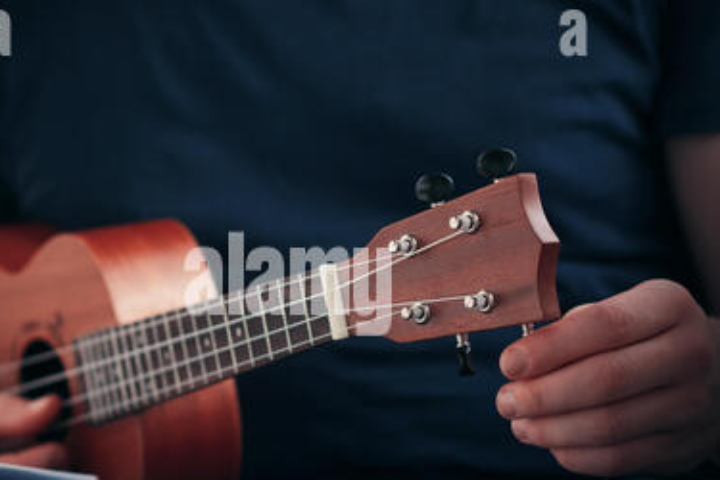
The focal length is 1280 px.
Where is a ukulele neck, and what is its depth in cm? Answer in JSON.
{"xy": [200, 344], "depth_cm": 89.3}
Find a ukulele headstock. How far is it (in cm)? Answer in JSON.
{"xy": [459, 265], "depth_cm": 76.9}
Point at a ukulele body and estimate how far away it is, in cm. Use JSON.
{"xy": [58, 310], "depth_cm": 100.3}
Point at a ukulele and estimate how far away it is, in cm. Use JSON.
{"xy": [192, 352], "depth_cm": 89.7}
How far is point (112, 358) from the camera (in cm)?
94.7
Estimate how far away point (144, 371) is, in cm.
92.8
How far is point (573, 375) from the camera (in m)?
0.733
